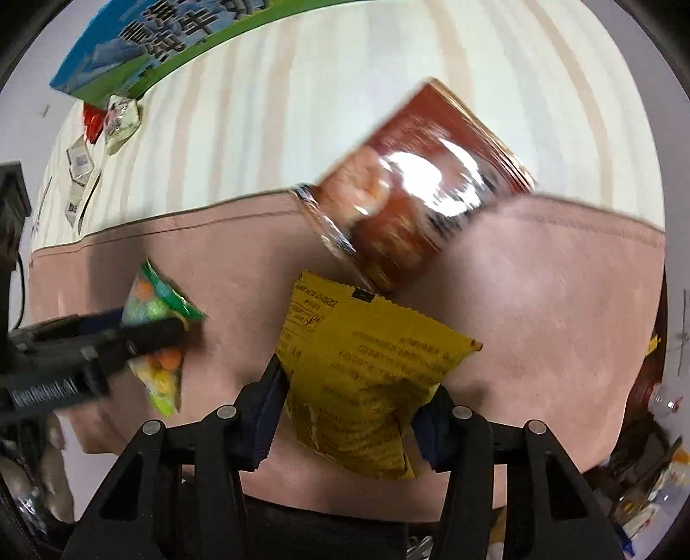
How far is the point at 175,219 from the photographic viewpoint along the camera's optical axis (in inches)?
6.76

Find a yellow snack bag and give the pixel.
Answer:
[367,371]

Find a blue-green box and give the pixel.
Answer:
(142, 48)

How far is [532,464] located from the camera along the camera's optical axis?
0.148ft

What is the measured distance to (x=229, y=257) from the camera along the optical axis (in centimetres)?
16.3

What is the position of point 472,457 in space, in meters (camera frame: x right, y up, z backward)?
(0.031, -0.041, -0.051)

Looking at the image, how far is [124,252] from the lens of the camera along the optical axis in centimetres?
18.6

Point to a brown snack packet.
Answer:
[414,190]

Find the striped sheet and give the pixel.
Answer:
(345, 86)

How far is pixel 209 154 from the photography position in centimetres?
16.5

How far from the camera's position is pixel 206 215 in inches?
6.51

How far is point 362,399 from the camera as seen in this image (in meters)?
0.074

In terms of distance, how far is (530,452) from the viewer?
49 mm
